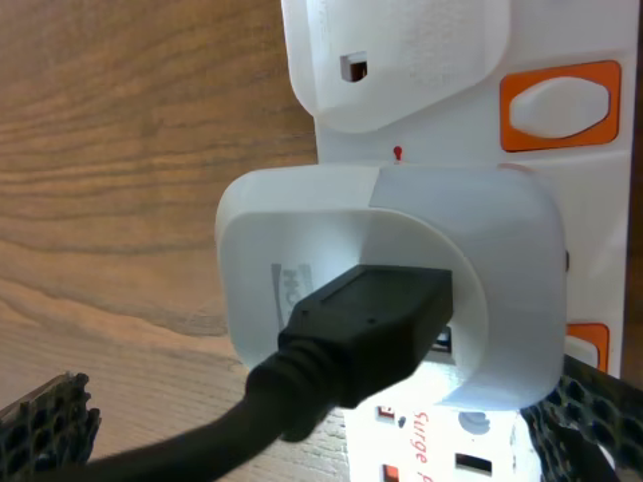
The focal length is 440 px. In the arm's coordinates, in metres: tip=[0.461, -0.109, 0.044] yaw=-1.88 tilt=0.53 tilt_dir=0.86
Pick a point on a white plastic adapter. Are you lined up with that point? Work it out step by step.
White plastic adapter: pixel (314, 220)
Spot straight below the gripper: (369, 311)
Gap right in the picture ~ 0.008 m (measured parallel to the ground, though from here the point appears left of the landing spot)
Gap up in the picture ~ 0.041 m
Picture right, in the arm's axes = (cos(yaw), sin(yaw)) = (cos(-1.88), sin(-1.88)) = (-0.304, -0.953)
Picture up, in the arm's axes = (-sin(yaw), cos(yaw)) = (0.953, -0.304)
Move = gap right * picture right + gap up * picture up = 0.008 * (-0.304, -0.953) + 0.041 * (0.953, -0.304) = (0.037, -0.020) m
New position = tip + move = (0.461, -0.109) + (0.037, -0.020) = (0.498, -0.129) m
Distance to move = sqrt(0.037**2 + (-0.020)**2) = 0.042 m
Lined up (within 0.02 m)? 0.042 >= 0.02, so no
